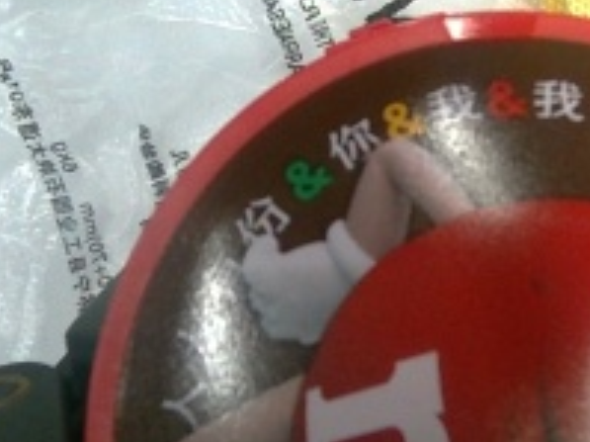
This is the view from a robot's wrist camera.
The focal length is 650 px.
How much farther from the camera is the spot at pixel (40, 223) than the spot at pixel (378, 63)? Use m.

Roughly 0.062m.

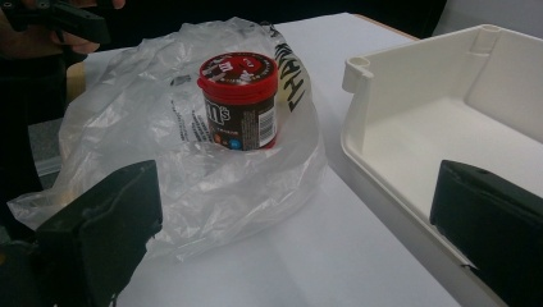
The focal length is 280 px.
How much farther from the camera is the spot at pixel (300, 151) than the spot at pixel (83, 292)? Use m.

Roughly 0.146m.

